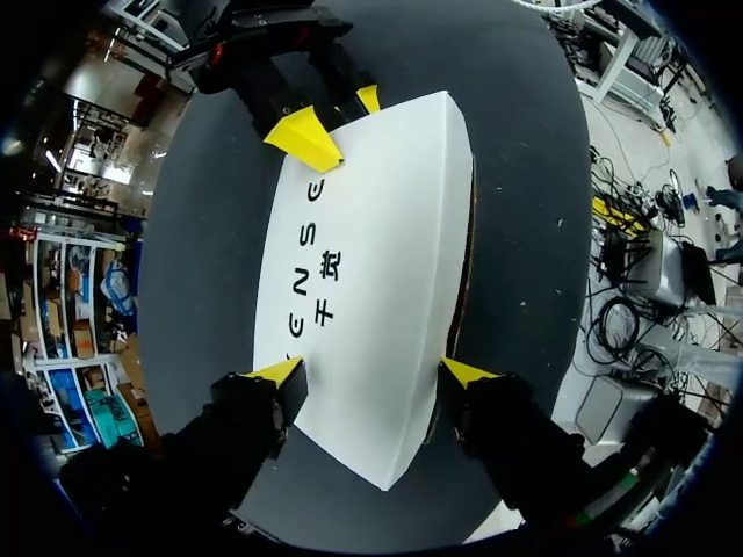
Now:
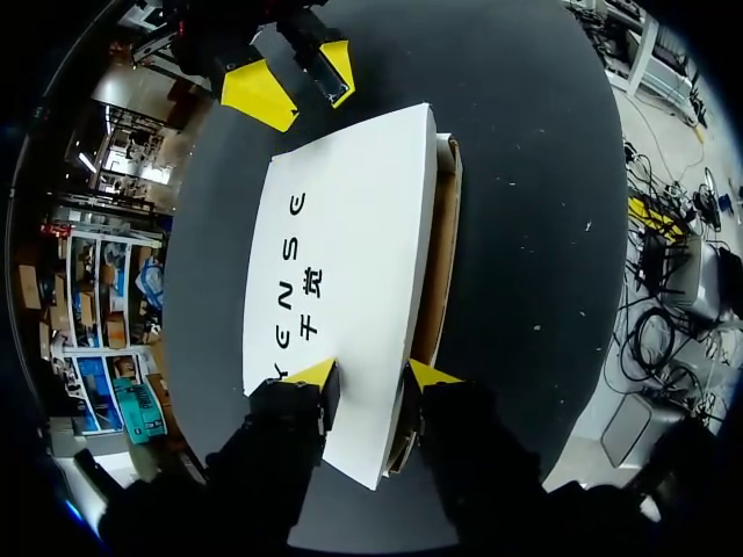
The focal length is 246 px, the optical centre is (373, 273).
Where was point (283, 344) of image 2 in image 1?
[296, 332]
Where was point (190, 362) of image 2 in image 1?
[170, 368]
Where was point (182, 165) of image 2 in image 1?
[145, 164]
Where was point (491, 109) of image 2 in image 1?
[480, 121]
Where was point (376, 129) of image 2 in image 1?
moved
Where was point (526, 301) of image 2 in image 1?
[512, 286]
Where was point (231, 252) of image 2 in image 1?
[216, 250]
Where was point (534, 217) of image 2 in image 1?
[517, 216]
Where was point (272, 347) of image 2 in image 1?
[284, 336]
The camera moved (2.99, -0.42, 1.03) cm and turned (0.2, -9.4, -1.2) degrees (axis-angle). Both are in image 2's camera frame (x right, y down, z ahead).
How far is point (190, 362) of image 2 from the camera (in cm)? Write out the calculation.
In image 1: (170, 368)
Lens distortion: too large to triangulate
Depth by eye: about 31.5 cm
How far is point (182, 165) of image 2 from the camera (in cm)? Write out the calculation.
In image 1: (145, 164)
Lens distortion: too large to triangulate
Depth by eye: about 259.2 cm
